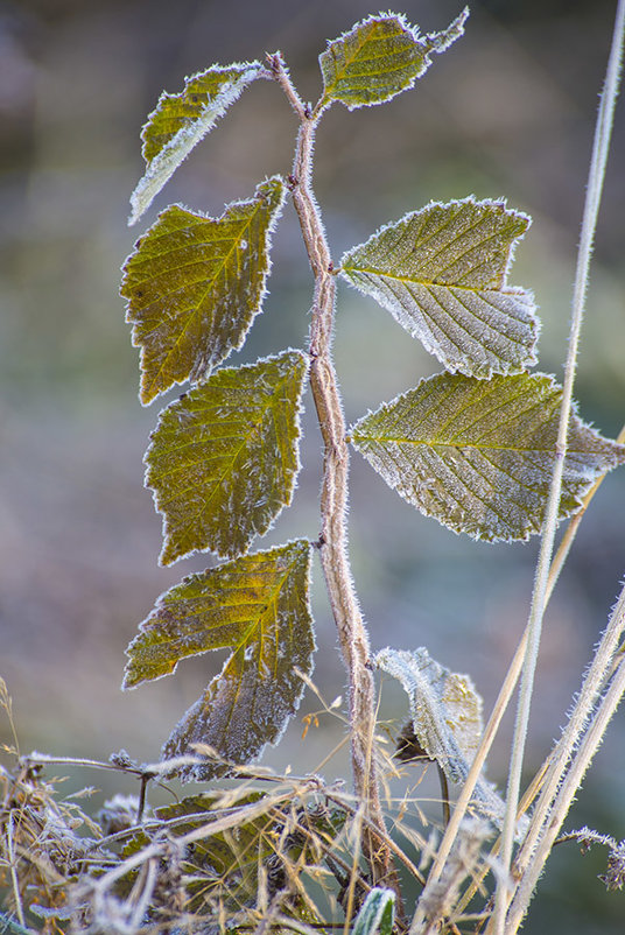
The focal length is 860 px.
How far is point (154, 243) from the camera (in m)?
0.18
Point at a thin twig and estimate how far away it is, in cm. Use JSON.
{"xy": [334, 485], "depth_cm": 18.4}
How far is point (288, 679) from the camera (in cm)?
18.6
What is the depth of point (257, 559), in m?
0.19
